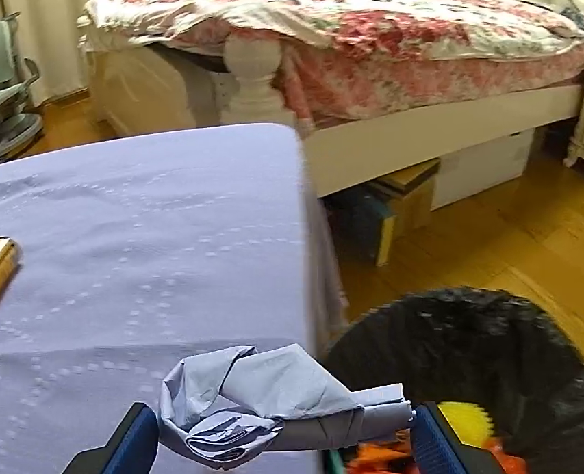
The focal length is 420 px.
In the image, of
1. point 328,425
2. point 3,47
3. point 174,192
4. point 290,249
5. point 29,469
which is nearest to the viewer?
point 328,425

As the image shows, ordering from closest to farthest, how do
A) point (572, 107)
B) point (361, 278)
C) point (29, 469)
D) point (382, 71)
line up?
point (29, 469) < point (382, 71) < point (361, 278) < point (572, 107)

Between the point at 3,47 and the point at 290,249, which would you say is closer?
the point at 290,249

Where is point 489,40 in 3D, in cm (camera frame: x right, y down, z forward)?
(51.4, -54.1, 94.7)

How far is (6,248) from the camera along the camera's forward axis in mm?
223

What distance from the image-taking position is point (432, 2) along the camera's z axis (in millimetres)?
1189

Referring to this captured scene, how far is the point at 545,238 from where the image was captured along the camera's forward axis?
47.46 inches

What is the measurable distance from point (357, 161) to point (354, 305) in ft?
1.108

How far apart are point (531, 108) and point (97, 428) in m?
1.555

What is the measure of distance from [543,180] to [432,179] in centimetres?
74.1

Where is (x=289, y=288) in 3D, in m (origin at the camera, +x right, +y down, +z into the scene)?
(-0.001, 0.025, 0.204)

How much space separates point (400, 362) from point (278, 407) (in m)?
0.291

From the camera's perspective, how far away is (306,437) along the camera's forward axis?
0.321 ft

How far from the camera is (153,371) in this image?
16.7 cm

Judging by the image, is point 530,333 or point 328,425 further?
point 530,333

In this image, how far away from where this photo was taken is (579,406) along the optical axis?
281 mm

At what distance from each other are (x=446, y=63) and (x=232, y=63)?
1.795 feet

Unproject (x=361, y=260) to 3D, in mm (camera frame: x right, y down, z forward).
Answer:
(186, 60, 1118)

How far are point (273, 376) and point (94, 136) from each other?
7.267 ft

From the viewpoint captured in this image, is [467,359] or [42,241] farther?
[467,359]

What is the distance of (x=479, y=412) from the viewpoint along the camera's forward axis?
0.336m

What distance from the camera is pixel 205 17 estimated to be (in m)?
0.617

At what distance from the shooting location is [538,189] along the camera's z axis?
144.9 cm
